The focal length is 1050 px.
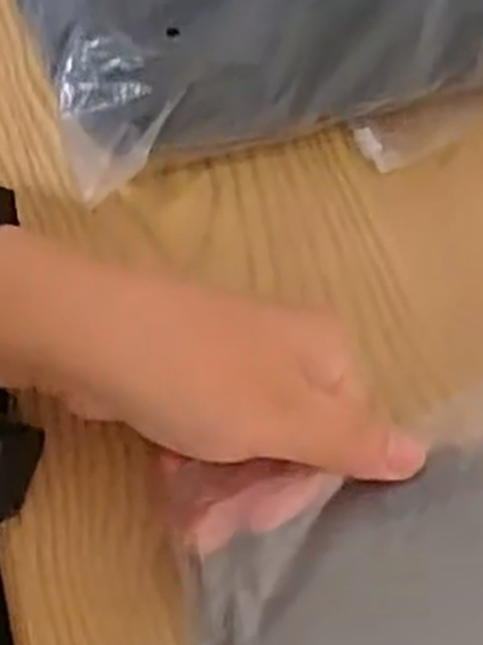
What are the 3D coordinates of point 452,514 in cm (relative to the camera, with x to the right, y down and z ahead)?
(6.3, 5.7, 32.5)

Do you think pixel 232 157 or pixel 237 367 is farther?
pixel 232 157

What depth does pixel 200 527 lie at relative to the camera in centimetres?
32.5

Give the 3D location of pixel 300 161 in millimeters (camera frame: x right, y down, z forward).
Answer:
(23, -65, 425)

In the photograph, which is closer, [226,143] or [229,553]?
[229,553]

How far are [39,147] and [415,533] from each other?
0.213 metres

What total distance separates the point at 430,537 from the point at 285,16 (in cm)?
19.8

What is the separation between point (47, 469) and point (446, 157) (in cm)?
20.5

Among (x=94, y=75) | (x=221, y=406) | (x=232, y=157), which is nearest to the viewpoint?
(x=221, y=406)

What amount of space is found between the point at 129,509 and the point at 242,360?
0.077m

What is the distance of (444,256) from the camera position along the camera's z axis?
0.425 meters

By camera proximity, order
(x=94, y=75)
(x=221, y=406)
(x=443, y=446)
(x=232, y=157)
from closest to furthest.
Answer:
(x=221, y=406) → (x=443, y=446) → (x=94, y=75) → (x=232, y=157)

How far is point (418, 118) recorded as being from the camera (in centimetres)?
43.7

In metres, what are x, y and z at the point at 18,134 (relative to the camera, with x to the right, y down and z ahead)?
(-0.092, -0.078, 0.426)

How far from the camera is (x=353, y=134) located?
43.0cm

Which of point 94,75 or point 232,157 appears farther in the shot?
point 232,157

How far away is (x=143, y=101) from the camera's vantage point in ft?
1.210

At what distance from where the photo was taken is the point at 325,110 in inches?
16.09

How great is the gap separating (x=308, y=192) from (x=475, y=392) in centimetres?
12.5

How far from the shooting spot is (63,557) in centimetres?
34.3

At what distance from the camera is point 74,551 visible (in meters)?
0.344

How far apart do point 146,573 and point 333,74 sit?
0.650 feet

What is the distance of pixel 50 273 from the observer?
301 millimetres
